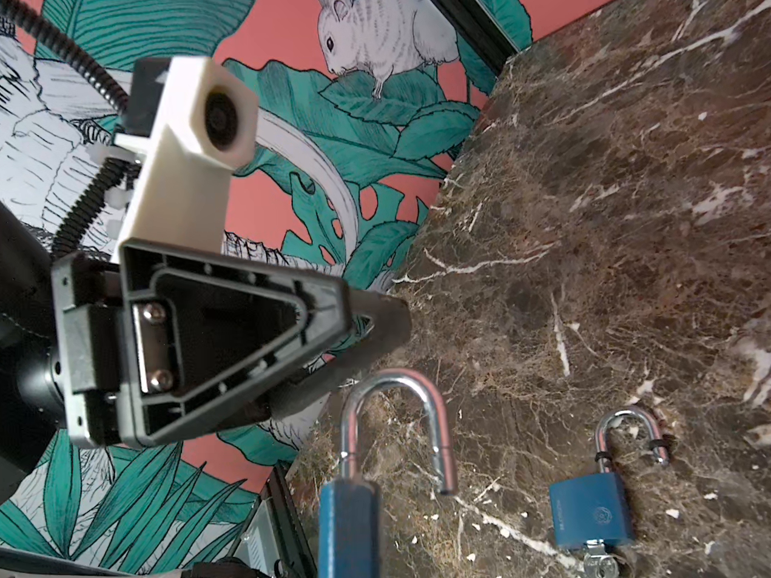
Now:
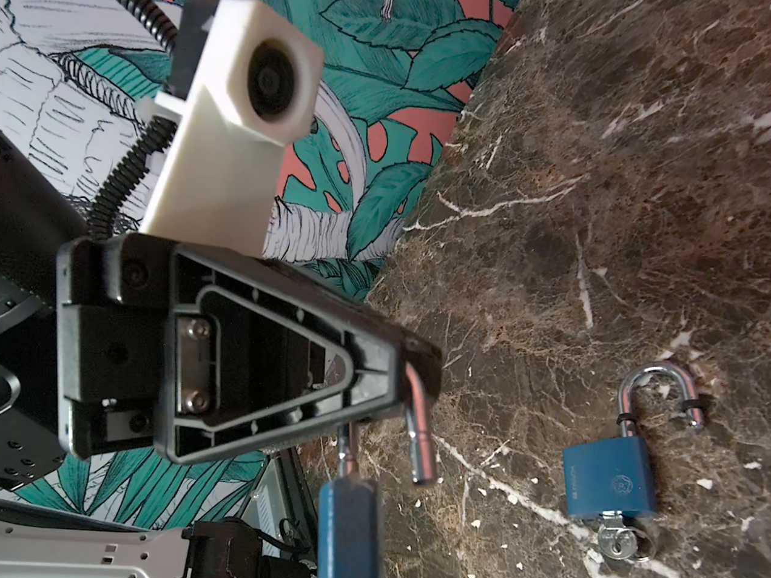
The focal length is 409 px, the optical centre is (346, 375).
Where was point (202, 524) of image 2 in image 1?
[201, 566]
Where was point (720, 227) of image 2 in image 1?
[672, 292]
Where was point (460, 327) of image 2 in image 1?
[450, 373]
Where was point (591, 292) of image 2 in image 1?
[567, 344]
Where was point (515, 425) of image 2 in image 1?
[505, 463]
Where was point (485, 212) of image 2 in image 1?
[469, 269]
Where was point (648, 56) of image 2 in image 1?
[605, 146]
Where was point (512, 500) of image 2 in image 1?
[504, 533]
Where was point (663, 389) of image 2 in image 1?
[633, 430]
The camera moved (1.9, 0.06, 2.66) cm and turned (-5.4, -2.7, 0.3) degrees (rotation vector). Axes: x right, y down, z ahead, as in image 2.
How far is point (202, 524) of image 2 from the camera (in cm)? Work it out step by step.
Same point in image 1: (201, 566)
Lens distortion: small, but non-square pixels can throw off triangulation
Depth by eye ≈ 40.8 cm
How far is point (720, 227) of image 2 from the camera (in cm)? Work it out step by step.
Same point in image 1: (672, 292)
Lens distortion: small, but non-square pixels can throw off triangulation
Depth by eye ≈ 23.9 cm
